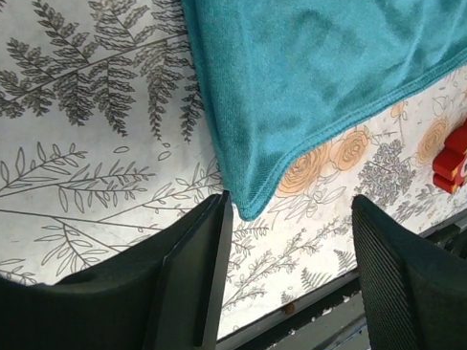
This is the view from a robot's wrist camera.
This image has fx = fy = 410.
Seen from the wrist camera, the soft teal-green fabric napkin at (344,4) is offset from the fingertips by 2 cm to the right.
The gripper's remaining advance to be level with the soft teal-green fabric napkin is 8 cm.
